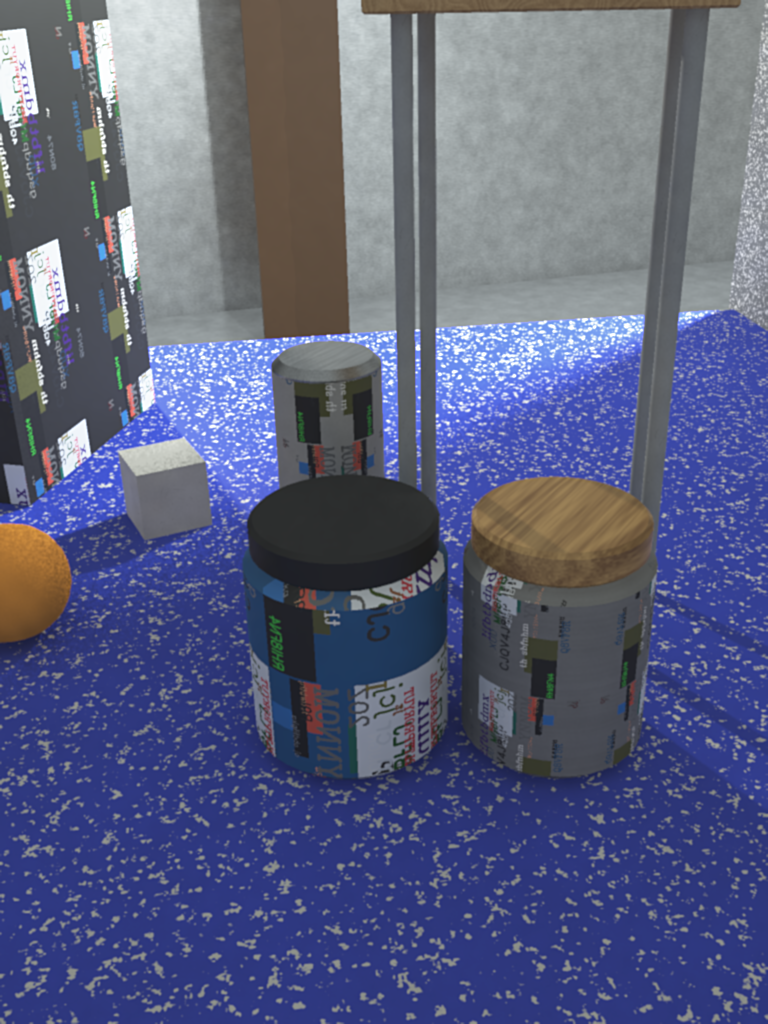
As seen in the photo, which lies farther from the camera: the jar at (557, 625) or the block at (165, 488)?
block

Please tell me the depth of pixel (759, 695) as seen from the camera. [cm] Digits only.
50

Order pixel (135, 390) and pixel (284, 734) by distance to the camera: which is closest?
pixel (284, 734)

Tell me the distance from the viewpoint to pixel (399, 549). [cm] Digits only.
41

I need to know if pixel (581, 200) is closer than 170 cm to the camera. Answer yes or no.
No

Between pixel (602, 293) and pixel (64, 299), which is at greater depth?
pixel (602, 293)

